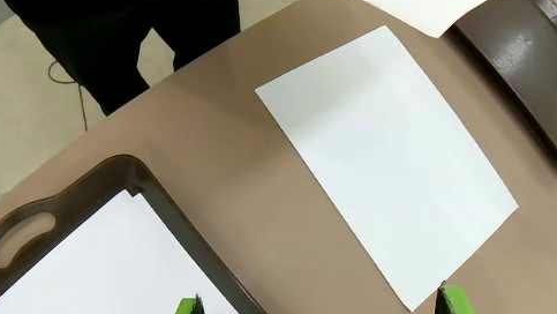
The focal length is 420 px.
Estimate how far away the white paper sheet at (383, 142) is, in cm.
50.0
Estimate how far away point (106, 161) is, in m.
0.362
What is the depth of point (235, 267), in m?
0.391
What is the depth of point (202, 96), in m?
0.435
